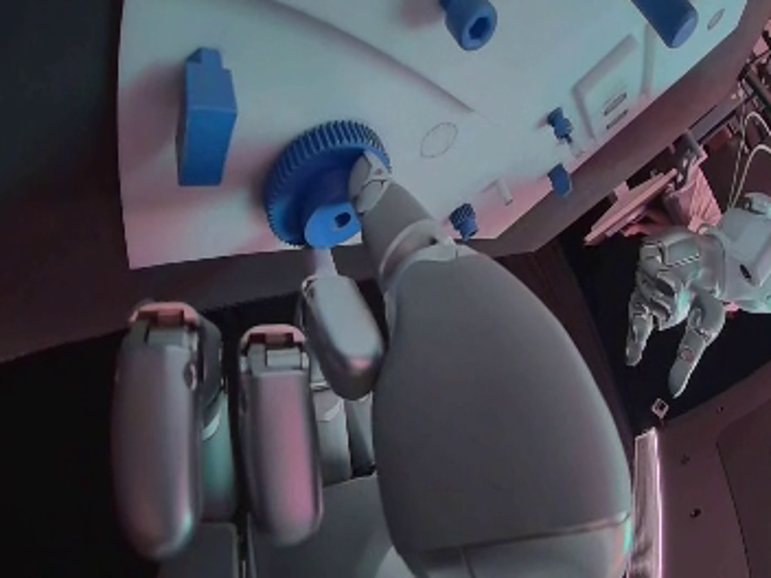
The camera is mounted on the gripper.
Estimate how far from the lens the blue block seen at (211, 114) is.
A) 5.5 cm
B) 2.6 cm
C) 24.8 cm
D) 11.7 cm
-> A
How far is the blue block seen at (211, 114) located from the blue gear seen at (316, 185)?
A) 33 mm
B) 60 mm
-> B
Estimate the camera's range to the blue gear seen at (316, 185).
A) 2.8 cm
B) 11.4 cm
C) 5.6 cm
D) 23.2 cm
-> B
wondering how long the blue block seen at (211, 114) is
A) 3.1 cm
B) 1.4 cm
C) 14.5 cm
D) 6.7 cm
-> A
